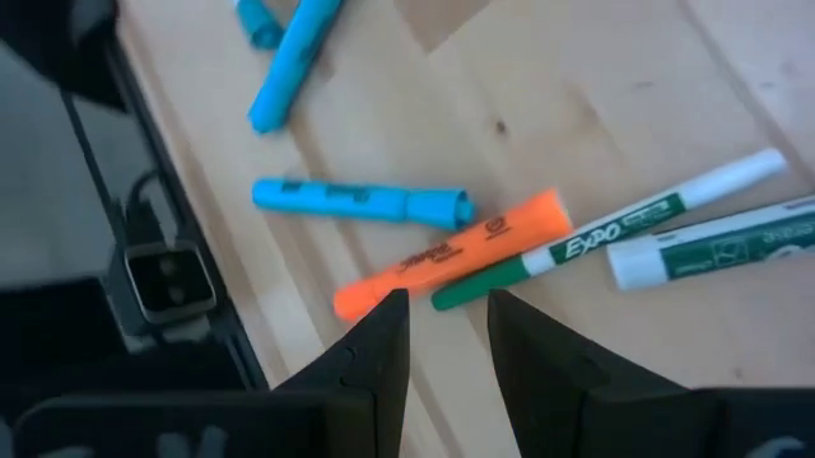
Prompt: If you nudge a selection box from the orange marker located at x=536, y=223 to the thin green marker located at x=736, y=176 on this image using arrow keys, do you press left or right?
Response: right

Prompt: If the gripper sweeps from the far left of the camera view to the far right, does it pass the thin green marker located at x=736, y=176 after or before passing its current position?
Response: after

